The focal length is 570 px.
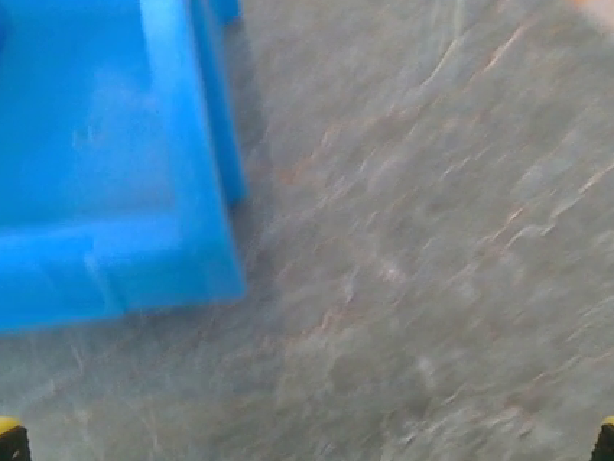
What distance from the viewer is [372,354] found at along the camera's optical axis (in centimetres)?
19.3

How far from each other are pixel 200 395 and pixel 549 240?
0.14 meters

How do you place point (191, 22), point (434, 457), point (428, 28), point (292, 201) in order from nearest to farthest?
1. point (191, 22)
2. point (434, 457)
3. point (292, 201)
4. point (428, 28)

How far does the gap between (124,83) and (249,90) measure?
0.213ft

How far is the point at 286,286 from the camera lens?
212 mm

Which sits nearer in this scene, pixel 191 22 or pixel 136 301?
pixel 191 22

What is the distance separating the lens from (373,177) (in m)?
0.24

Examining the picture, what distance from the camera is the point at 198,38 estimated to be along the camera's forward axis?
15.4 cm

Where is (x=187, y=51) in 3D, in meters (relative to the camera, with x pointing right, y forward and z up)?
(-0.030, 0.140, 0.045)

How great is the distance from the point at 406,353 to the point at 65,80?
0.743 feet

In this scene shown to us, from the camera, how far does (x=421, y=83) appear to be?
0.28 m

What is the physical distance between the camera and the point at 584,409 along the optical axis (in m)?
0.18

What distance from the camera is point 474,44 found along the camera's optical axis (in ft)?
0.96

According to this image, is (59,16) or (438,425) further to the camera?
(59,16)

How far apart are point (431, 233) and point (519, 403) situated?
0.07 metres

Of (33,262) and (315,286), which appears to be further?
(315,286)

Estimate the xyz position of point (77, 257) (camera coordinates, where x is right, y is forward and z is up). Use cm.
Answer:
(-6.5, 15.8, -0.8)

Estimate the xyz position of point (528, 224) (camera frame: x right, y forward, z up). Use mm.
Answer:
(87, 220, 2)

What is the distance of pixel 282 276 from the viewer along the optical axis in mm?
215

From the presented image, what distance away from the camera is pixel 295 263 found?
219 millimetres

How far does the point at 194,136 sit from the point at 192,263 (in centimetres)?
3.7

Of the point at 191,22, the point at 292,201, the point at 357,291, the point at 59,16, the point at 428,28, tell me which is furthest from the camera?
the point at 59,16

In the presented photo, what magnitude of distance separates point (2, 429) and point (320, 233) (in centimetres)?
15.3
